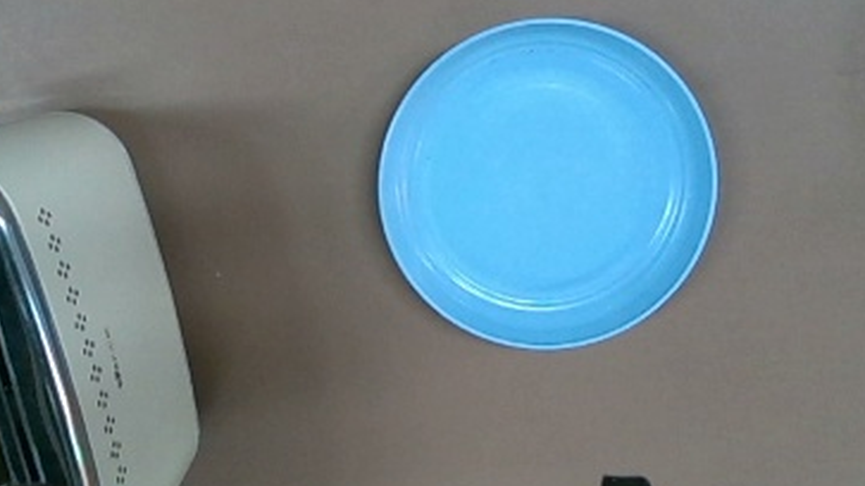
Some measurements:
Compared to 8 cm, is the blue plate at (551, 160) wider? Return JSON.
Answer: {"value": true}
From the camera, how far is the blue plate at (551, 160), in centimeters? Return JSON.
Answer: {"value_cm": 55.4}
